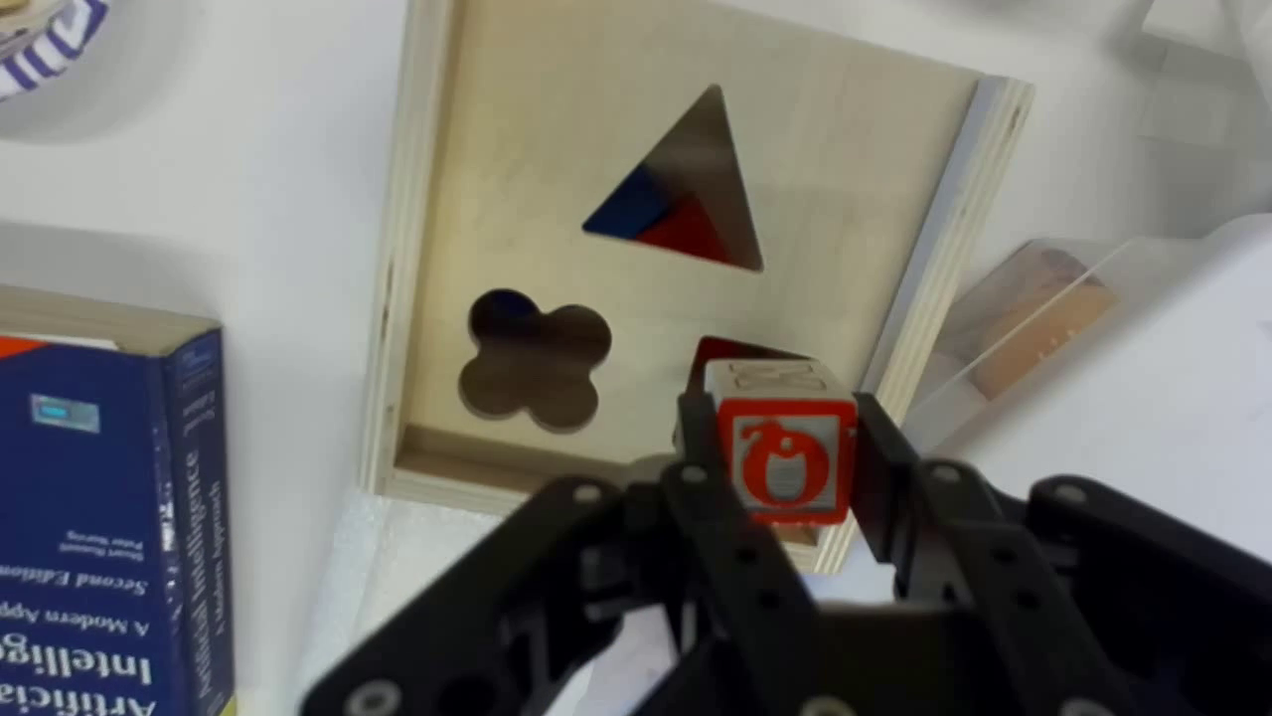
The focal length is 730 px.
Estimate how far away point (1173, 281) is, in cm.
21.8
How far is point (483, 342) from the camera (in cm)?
20.0
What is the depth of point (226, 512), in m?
0.352
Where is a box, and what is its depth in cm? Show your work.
Location: (545, 319)
Edges: (385, 232), (952, 297)
Apparent size = sqrt((952 - 385)^2 + (297 - 232)^2) = 571 px
Physical size ≈ 14.1 cm
Depth = focal length * physical size / apparent size = 730 * 14.1 / 571 = 18.0 cm
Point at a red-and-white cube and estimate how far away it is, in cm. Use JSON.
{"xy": [783, 404], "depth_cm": 15.6}
